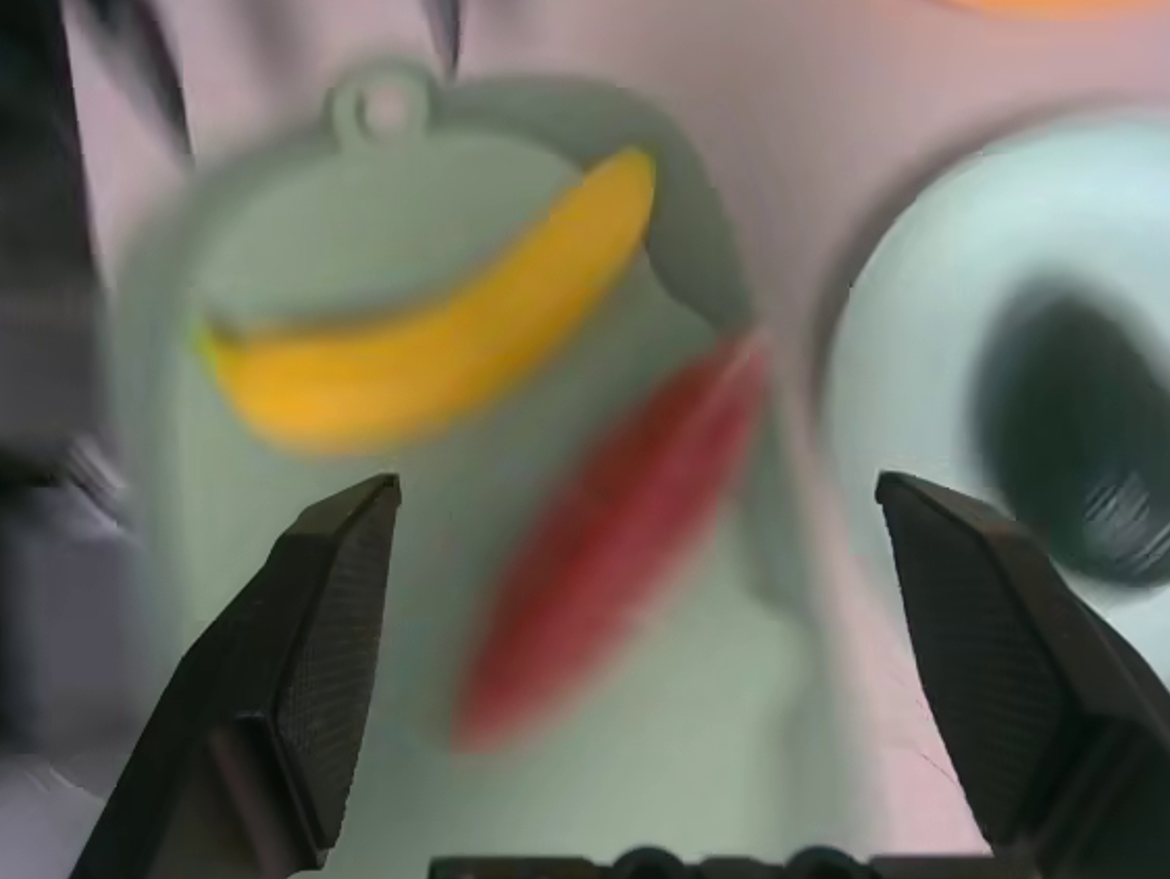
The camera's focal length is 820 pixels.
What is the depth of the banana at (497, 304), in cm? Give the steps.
Physical span ≈ 13.9 cm
Opposite edges: (237, 414), (640, 244)
Span in the image = √((640 − 237)² + (414 − 244)²) = 437 px
Depth = focal length × physical span ÷ span in the image = 820 × 13.9 ÷ 437 = 26.1 cm
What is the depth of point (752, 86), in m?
0.278
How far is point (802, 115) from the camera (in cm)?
27.6
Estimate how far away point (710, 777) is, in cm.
24.6
